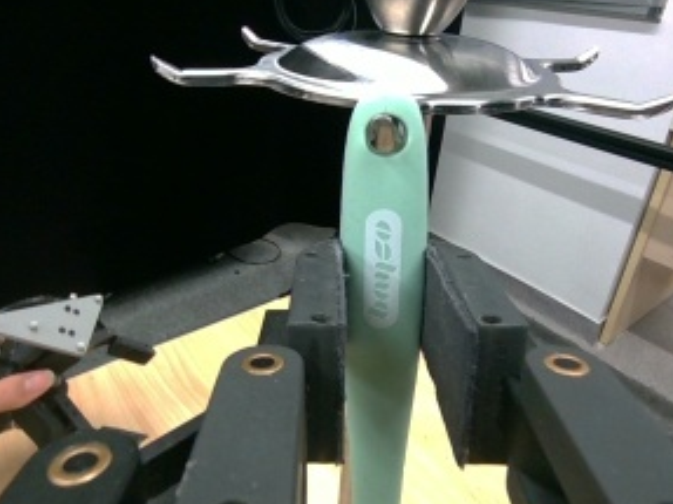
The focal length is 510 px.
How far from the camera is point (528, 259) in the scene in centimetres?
167.6

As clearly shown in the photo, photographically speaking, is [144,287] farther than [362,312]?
Yes

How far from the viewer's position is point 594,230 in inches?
58.22

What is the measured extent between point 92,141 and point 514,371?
150.2cm

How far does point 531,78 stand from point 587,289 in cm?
161.0

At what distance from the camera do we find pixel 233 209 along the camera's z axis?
69.43 inches

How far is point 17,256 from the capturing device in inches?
54.42

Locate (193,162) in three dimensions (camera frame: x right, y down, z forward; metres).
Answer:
(-0.446, -0.278, 1.591)

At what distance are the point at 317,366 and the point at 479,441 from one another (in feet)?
0.094

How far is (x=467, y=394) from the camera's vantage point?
7.8 centimetres

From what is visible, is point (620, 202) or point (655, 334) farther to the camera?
point (655, 334)

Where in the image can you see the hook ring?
(418, 69)

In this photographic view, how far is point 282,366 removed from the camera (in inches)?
2.70

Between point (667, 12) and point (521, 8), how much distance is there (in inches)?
15.93

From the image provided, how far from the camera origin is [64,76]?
126.4 cm

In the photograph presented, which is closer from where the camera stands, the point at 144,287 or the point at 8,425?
the point at 8,425

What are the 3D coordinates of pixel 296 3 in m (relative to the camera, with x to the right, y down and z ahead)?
(-0.122, -0.762, 1.556)

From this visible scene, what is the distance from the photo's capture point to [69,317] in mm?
397
